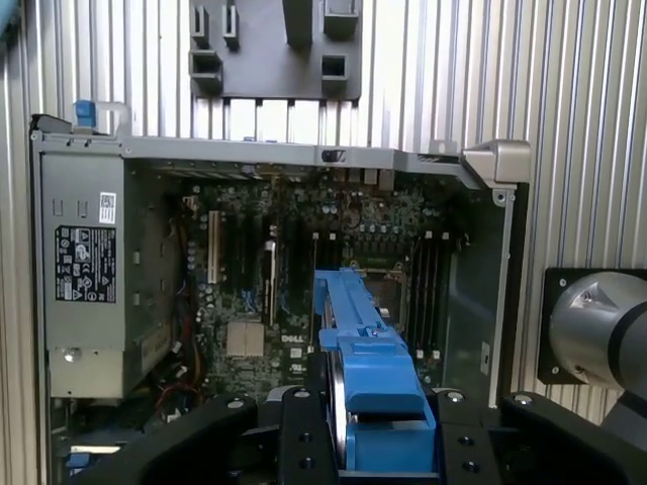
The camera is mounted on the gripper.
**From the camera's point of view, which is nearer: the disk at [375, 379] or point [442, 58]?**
The disk at [375, 379]

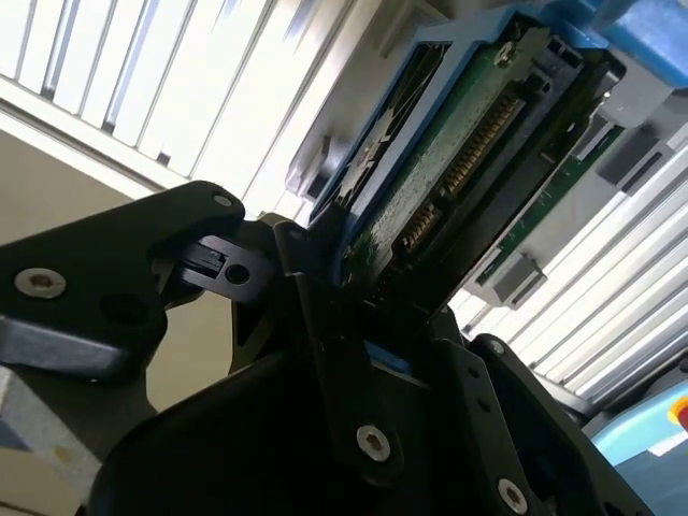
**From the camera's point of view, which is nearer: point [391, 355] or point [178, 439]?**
Point [178, 439]

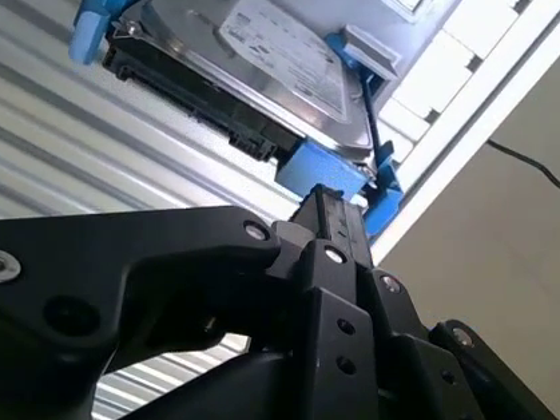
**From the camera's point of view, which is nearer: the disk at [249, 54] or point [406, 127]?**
The disk at [249, 54]

